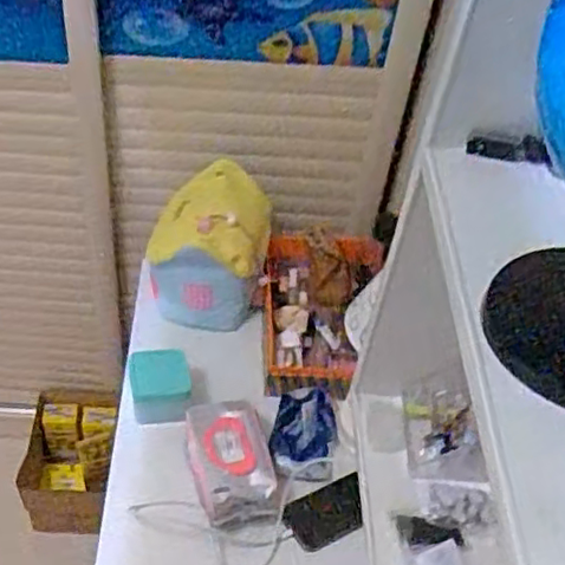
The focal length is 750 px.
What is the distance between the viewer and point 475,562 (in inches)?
30.20

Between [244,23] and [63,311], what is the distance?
2.996 feet

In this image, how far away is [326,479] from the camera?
124.6cm

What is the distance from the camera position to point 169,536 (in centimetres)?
110.5

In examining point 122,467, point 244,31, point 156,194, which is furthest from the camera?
point 156,194

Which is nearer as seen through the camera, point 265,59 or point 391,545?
point 391,545

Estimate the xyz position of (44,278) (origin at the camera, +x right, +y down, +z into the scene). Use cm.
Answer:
(-62.6, -1.0, 194.8)

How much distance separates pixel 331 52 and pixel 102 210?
616 mm

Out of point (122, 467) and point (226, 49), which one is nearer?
point (122, 467)

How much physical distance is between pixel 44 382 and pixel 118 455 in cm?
115.2

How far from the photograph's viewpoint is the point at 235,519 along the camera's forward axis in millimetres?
1139

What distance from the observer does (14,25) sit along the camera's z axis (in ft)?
4.89

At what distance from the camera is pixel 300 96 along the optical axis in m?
1.63

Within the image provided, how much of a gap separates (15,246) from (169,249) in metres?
0.64

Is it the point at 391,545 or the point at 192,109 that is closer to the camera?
the point at 391,545

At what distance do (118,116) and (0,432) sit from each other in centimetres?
121.7

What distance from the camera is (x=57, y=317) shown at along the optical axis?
2062mm

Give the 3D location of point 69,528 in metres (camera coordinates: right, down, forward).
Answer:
(-0.619, 0.713, 2.054)

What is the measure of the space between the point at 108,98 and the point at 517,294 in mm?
1231

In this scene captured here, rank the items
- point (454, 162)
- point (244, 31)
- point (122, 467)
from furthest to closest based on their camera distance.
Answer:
point (244, 31), point (122, 467), point (454, 162)

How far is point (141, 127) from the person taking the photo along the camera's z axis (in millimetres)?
1661

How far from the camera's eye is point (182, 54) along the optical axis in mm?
1569

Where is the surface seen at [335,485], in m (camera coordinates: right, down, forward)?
(0.087, 0.339, 1.236)
